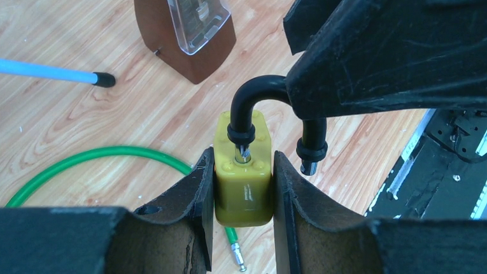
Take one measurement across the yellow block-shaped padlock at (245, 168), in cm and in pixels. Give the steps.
Real size ≈ 2.3 cm
Edges: (215, 169), (270, 168)
Size in pixels = √((270 − 215)² + (169 − 168)²) = 55 px
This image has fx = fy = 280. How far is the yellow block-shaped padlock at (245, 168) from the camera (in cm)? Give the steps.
Distance = focal length × real size / size in pixels = 280 × 2.3 / 55 = 11.7 cm
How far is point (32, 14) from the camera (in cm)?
38.3
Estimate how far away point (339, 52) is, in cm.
6.1
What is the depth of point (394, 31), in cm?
5.5
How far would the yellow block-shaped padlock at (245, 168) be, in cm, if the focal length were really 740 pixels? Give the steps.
Distance = focal length × real size / size in pixels = 740 × 2.3 / 55 = 30.9 cm
